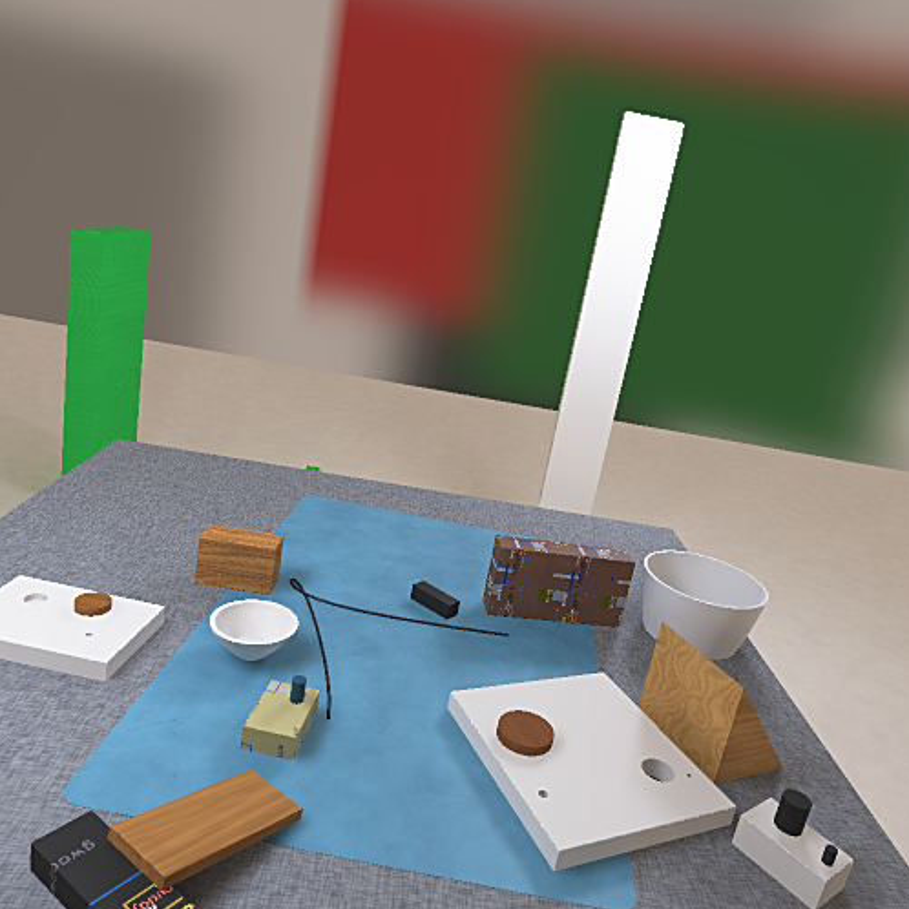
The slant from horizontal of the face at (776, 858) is 89 degrees.
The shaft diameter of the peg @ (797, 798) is 0.02 m.
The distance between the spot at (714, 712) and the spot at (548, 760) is 0.17 m.
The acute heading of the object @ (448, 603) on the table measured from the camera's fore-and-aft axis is 52 degrees.
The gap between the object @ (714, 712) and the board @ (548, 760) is 0.02 m.
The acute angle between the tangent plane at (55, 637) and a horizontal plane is 0 degrees.
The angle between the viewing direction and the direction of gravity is 73 degrees.
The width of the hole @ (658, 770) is 0.03 m.
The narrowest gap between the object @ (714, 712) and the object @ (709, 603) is 0.09 m.
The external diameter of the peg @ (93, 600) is 0.03 m.
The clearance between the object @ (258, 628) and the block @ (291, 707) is 0.04 m.
